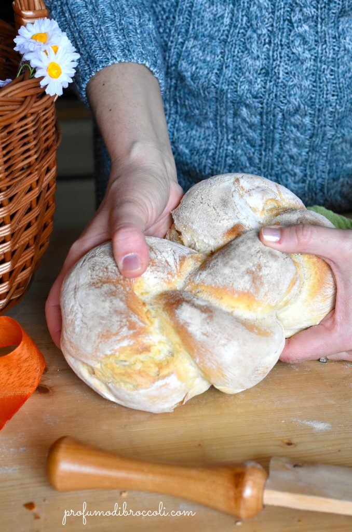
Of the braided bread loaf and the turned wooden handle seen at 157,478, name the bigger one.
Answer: The braided bread loaf
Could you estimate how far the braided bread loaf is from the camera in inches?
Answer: Approximately 23.8 inches
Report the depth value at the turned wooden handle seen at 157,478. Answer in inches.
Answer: Approximately 21.6 inches
